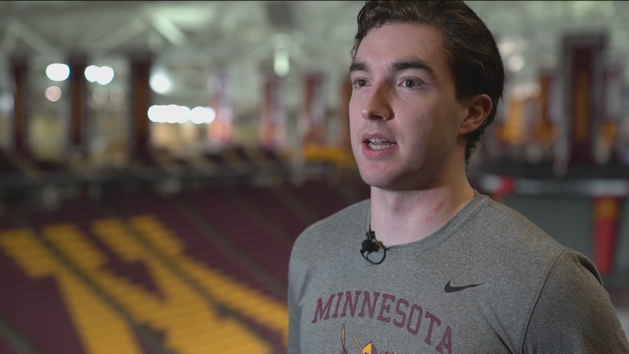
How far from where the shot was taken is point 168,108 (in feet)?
93.2

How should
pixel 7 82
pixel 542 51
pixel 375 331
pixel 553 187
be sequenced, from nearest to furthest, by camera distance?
1. pixel 375 331
2. pixel 553 187
3. pixel 7 82
4. pixel 542 51

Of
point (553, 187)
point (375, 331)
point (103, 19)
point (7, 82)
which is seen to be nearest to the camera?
point (375, 331)

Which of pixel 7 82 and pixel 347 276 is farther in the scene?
pixel 7 82

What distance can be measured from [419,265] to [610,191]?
31.8 ft

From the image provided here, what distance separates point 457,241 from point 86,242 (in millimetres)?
8550

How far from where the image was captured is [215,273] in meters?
9.27

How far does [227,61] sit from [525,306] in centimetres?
1646

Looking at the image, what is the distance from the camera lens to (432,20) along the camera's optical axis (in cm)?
112

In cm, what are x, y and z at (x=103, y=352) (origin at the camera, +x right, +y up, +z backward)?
(-249, -206, -672)

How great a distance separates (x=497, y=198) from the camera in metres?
10.2

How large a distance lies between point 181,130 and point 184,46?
574 inches

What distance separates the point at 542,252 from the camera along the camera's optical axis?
1029 millimetres

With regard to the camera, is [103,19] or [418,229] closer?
[418,229]

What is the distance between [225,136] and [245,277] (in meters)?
8.77

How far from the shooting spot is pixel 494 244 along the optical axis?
1.09 m

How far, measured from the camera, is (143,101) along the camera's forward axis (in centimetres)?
1312

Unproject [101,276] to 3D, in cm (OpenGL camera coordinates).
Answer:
(-304, -142, -814)

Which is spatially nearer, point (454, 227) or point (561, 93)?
point (454, 227)

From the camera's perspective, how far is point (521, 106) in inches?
1123

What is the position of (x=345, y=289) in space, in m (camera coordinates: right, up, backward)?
(0.07, -0.24, -1.22)

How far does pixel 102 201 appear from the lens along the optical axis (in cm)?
1041

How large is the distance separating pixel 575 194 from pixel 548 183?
47 centimetres
